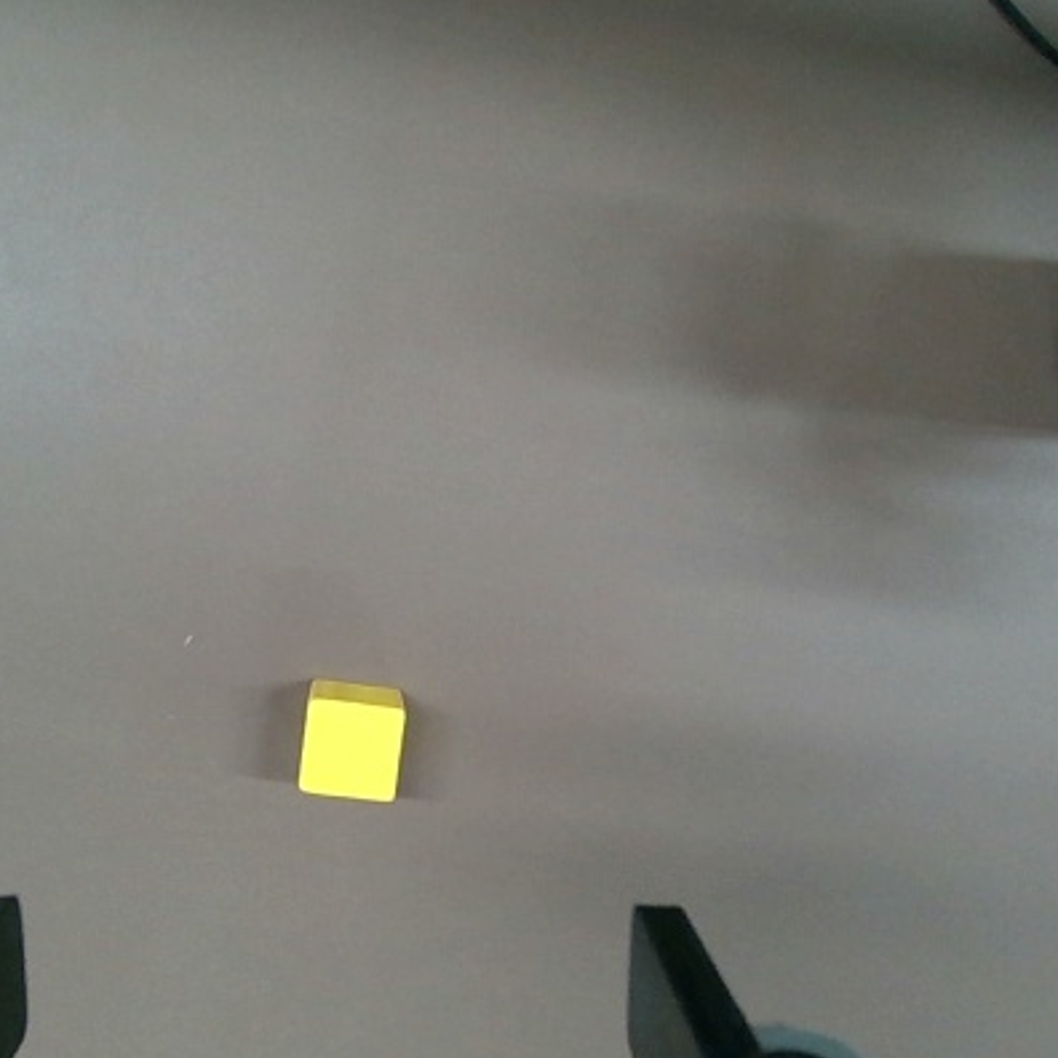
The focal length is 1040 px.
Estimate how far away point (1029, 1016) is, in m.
0.611
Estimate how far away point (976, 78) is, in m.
0.554
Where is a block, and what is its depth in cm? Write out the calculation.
Location: (351, 741)
Endpoints: (304, 736), (405, 747)
Size in the image = sqrt((405 - 304)^2 + (747 - 736)^2) = 102 px
Physical size: about 5.2 cm
Depth = focal length * physical size / size in the image = 1040 * 5.2 / 102 = 53.0 cm
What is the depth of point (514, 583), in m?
0.572
